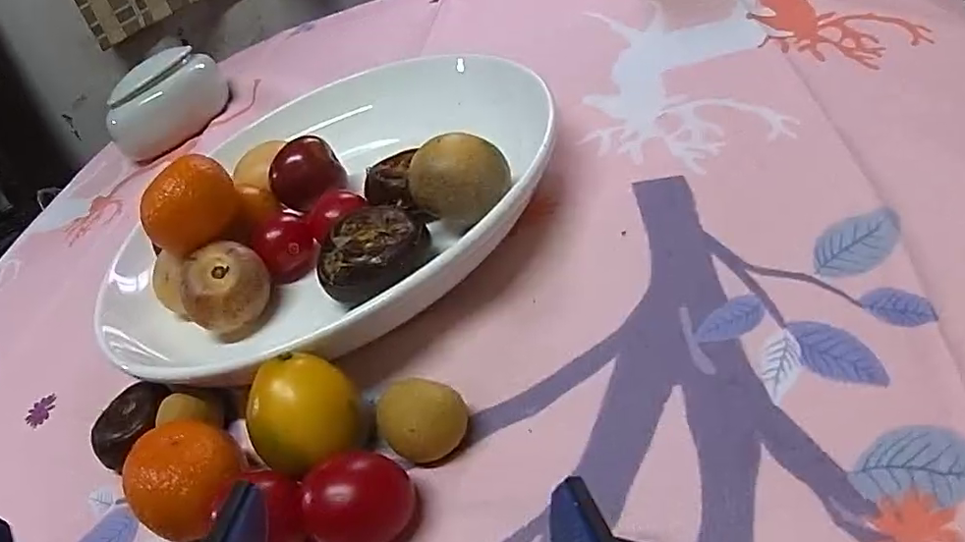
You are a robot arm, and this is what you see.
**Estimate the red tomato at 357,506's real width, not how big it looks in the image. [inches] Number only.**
1.2

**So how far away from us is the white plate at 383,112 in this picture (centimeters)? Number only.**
35.8

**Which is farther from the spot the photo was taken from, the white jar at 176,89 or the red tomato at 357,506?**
white jar

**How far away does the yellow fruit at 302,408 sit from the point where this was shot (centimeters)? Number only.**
17.8

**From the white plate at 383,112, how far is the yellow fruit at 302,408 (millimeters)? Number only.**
243

